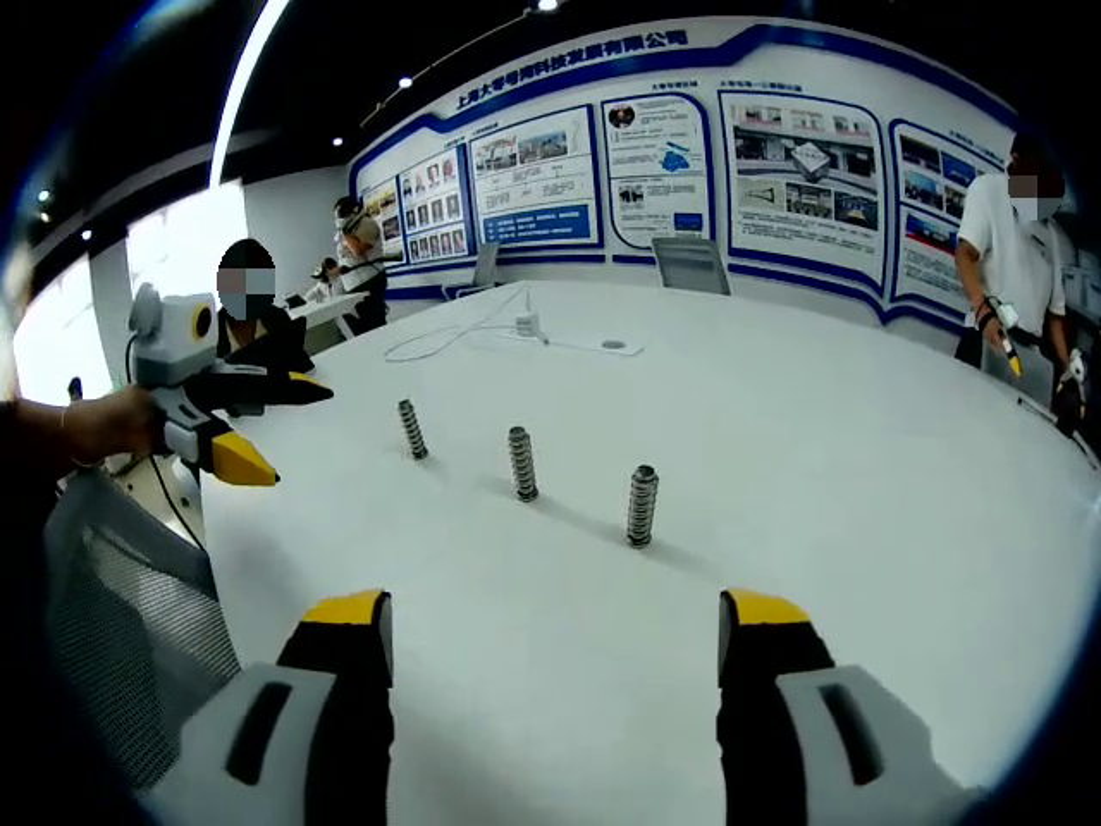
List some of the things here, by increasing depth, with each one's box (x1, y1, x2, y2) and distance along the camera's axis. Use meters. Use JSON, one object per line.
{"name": "metal spring", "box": [626, 465, 659, 547], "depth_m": 0.201}
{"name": "metal spring", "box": [507, 427, 538, 502], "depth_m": 0.245}
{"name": "metal spring", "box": [397, 399, 428, 461], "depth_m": 0.327}
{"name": "gray office chair", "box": [652, 237, 731, 296], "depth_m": 1.426}
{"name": "gray office chair", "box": [442, 243, 501, 299], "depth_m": 2.654}

